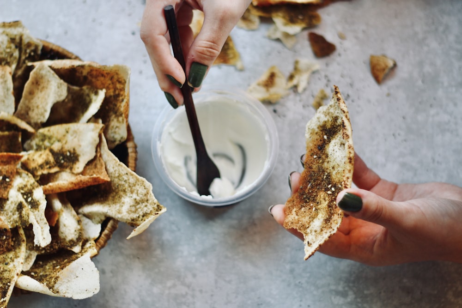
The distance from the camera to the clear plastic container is 607 mm.
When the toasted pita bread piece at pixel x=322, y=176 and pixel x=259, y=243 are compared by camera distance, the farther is pixel x=259, y=243.
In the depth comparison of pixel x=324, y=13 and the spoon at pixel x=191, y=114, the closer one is the spoon at pixel x=191, y=114.
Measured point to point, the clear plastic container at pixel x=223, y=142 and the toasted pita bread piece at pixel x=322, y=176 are 141 mm apart.
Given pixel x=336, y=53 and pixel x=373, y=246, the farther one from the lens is pixel x=336, y=53.
